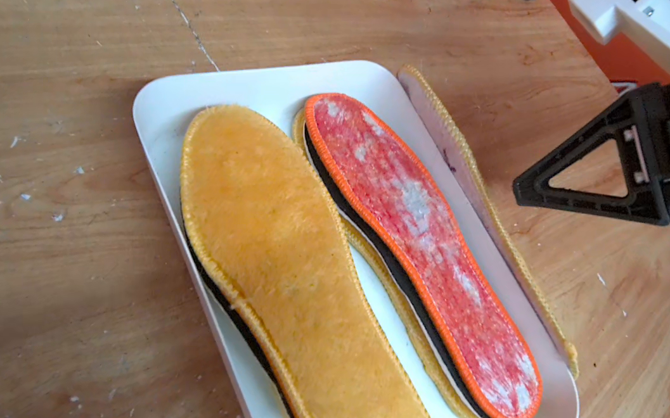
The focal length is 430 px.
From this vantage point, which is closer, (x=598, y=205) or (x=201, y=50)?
(x=598, y=205)

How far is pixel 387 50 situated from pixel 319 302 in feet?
0.88

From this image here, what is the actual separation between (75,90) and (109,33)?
0.05 m

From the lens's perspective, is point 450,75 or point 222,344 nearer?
point 222,344

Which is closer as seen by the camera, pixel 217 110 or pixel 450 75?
pixel 217 110

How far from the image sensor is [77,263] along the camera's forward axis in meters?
0.22

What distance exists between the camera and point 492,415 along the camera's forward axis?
0.791ft

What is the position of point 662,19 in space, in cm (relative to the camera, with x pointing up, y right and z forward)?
(9.6, 17.6, 21.3)

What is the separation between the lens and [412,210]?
28.5cm

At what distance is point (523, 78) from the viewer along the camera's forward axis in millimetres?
483

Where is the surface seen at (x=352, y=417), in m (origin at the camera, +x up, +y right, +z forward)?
(-0.091, 0.009, 0.199)

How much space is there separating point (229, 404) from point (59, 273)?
101mm

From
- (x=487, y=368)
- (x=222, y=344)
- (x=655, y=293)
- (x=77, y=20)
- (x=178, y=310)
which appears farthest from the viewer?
(x=655, y=293)

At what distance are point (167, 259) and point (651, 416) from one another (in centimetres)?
37.9

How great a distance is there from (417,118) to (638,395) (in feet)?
0.91

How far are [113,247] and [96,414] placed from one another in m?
0.07

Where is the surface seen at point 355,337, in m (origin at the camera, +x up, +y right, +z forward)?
(-0.061, 0.012, 0.218)

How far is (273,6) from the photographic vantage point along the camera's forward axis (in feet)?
1.20

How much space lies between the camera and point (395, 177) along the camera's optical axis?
0.965 ft

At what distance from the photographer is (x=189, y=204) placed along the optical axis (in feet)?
0.73

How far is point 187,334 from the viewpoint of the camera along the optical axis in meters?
0.23

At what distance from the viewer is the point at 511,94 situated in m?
0.45

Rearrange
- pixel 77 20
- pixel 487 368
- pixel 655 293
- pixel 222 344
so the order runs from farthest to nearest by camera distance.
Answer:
1. pixel 655 293
2. pixel 77 20
3. pixel 487 368
4. pixel 222 344
